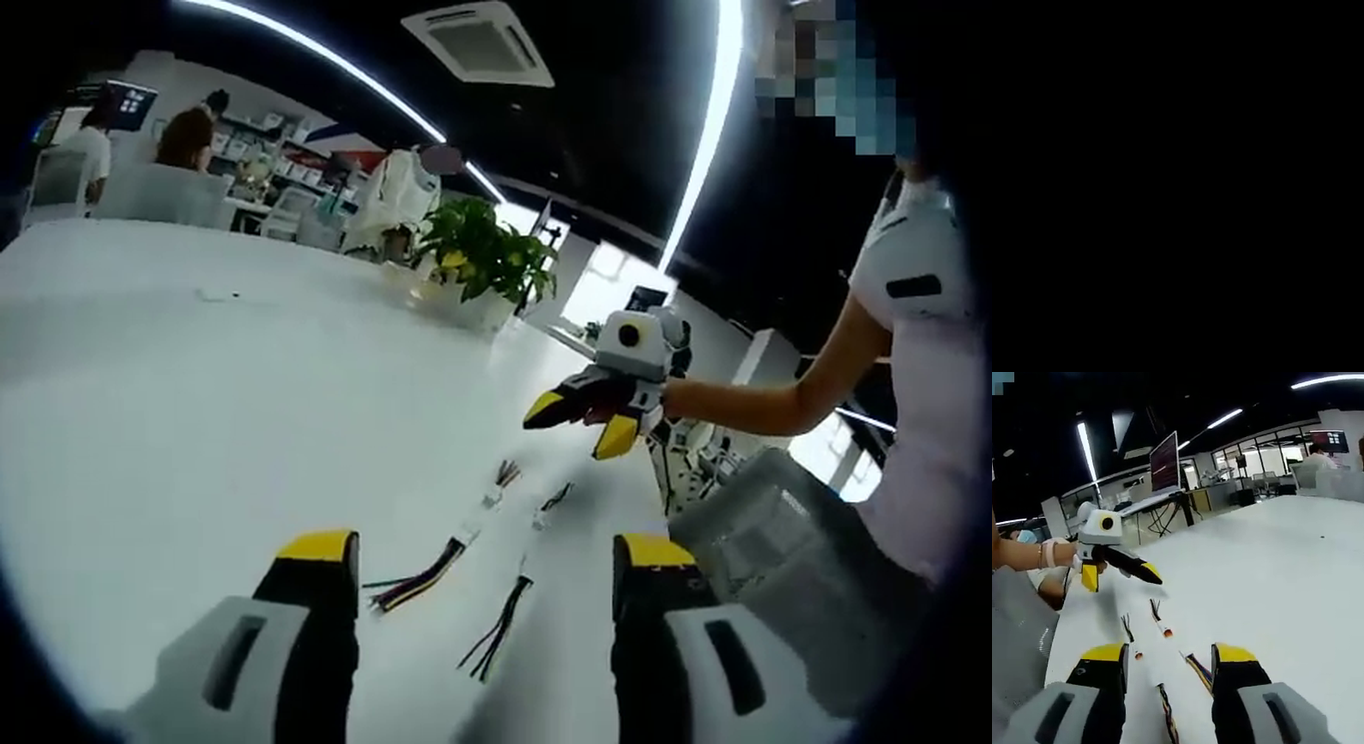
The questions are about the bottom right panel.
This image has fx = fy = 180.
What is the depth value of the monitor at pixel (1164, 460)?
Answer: 714 mm
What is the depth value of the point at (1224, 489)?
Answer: 4972 mm
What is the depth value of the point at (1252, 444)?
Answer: 4852 mm
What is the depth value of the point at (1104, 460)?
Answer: 4461 mm
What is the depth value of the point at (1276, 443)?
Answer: 4141 mm
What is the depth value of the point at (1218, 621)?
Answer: 214 mm
